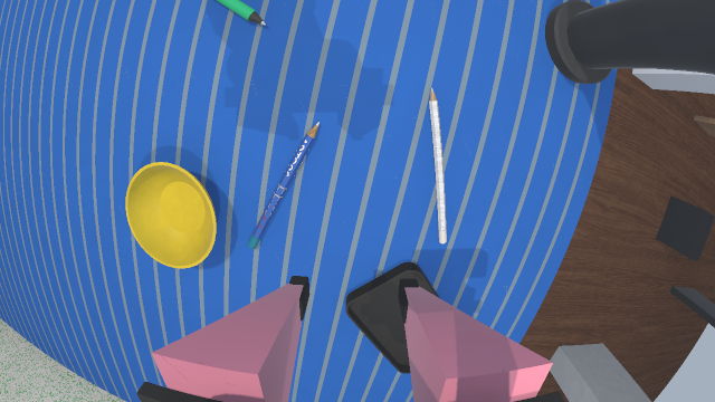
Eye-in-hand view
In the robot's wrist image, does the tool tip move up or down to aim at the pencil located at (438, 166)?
up
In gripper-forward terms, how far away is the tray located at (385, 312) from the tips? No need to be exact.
162 millimeters
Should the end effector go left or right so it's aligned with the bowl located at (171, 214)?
left
